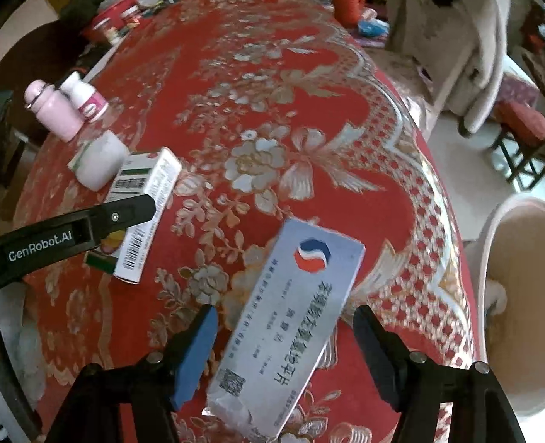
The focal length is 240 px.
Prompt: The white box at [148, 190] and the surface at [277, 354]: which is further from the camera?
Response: Looks like the white box at [148, 190].

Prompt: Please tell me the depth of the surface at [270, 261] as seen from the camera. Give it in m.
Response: 0.122 m.

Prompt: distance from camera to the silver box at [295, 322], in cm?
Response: Estimated at 10.6 cm.

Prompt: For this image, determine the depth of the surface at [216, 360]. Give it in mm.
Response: That's 124 mm.

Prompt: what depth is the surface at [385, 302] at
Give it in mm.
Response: I'd say 117 mm.

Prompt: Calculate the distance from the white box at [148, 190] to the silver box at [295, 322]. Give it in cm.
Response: Around 13.6 cm.

